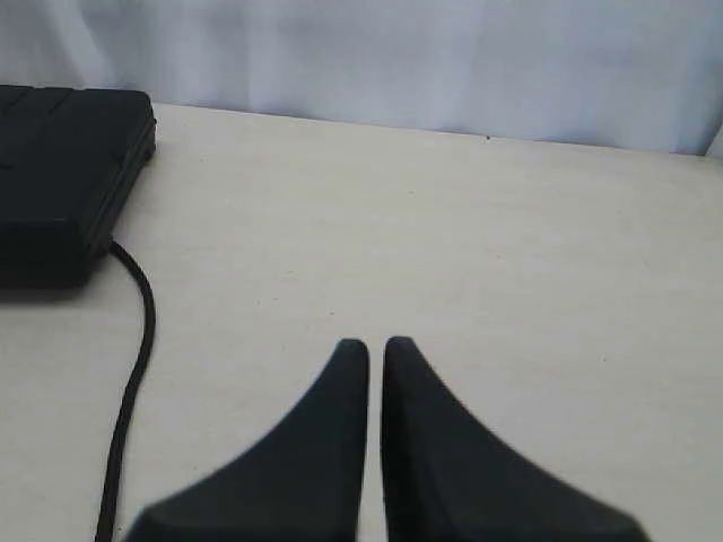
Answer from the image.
(1) Estimate how far the point at (315, 150) lies from the point at (62, 142) in the physical scene. Use metres. Roughly is fine. Just the number.
Solution: 0.26
(2) Estimate the distance between the camera and the point at (315, 150). Use metres. Roughly is fine. Just the number.
Solution: 0.63
(3) Of the point at (646, 426) and the point at (62, 142), is the latter farther from the camera? (yes/no)
Solution: Yes
(4) Looking at this photo, what's the depth of the point at (476, 381) (metres)? Roughly is fine. Just the number.
Solution: 0.37
(5) From where this photo was taken, how far away is the point at (32, 453) (metres)? Roughly is fine. Just the number.
Solution: 0.30
(6) Depth estimate for the point at (334, 403), please. Use metres. Roughly is fine. Just the number.
Solution: 0.09
(7) Measure how far the point at (476, 381) and the point at (32, 453) are from each other. Use metres. Roughly is fine. Just the number.
Solution: 0.26
(8) How far is the point at (334, 403) from the point at (646, 426) (metres)? Roughly is fine. Just the number.
Solution: 0.33
